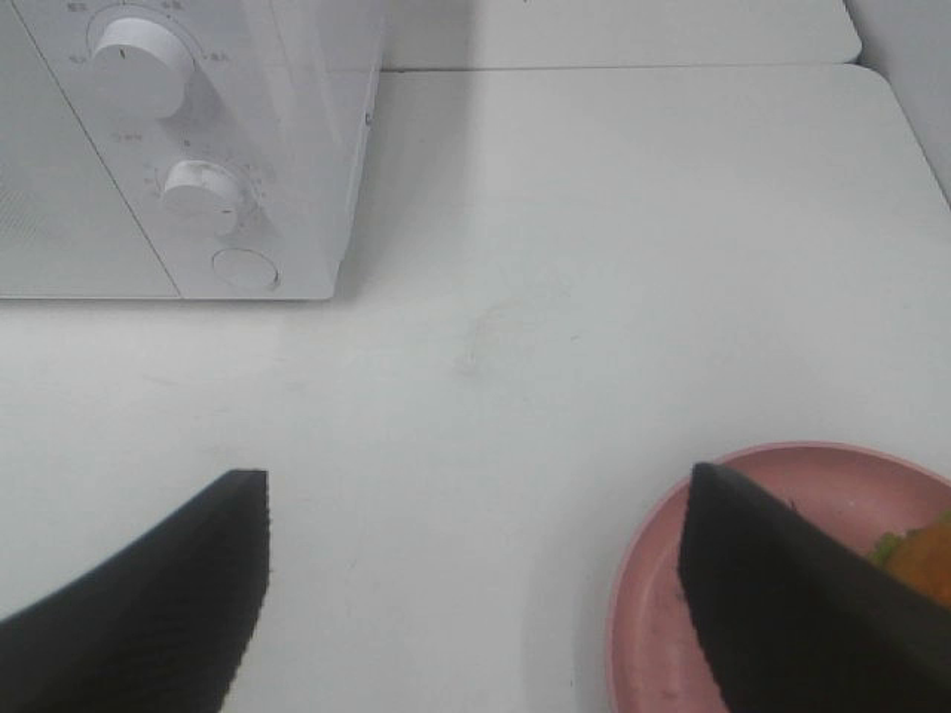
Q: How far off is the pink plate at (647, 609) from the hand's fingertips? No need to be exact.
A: Approx. 26 centimeters
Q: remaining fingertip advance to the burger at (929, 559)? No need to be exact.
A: Approx. 12 centimeters
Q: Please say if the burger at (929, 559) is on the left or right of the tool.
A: Right
